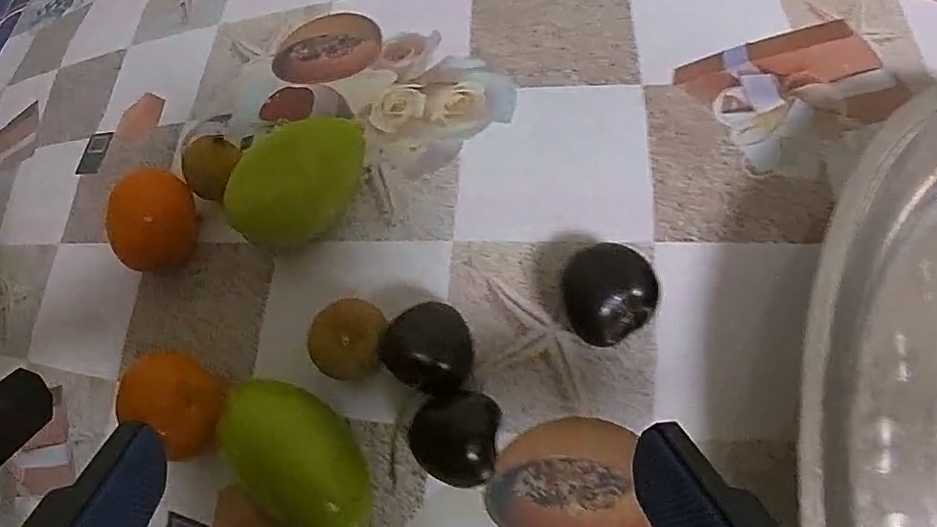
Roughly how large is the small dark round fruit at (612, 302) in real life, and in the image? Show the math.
Physical size ≈ 2.7 cm
Endpoints: (593, 245), (625, 338)
Size in pixels = sqrt((625 - 593)^2 + (338 - 245)^2) = 98 px
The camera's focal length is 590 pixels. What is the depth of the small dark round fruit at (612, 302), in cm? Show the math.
Depth = focal length * physical size / size in pixels = 590 * 2.7 / 98 = 16.3 cm
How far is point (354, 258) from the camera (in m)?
0.206
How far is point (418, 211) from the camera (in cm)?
20.4
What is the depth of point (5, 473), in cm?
22.1
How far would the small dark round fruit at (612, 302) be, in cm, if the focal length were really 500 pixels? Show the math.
Depth = focal length * physical size / size in pixels = 500 * 2.7 / 98 = 13.8 cm
